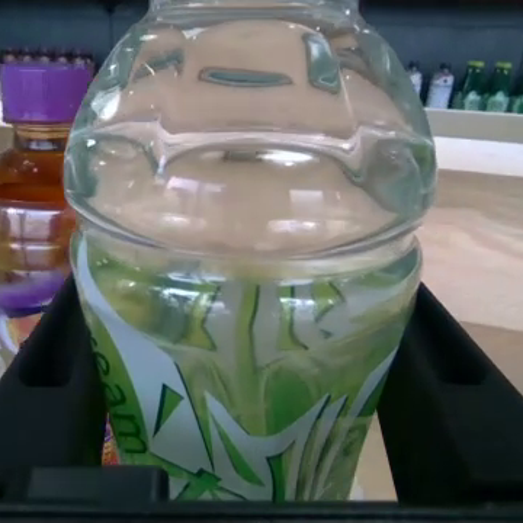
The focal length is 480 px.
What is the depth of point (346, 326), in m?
0.074
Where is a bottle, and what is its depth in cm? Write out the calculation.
Pixel: (21, 217)
Edge pixels: (5, 359), (36, 64)
Size in pixels = √((36 − 5)² + (359 − 64)²) = 297 px
Real size ≈ 10.5 cm
Depth = focal length × real size ÷ size in pixels = 480 × 10.5 ÷ 297 = 17.0 cm
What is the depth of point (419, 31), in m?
1.615
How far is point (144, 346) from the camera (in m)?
0.076
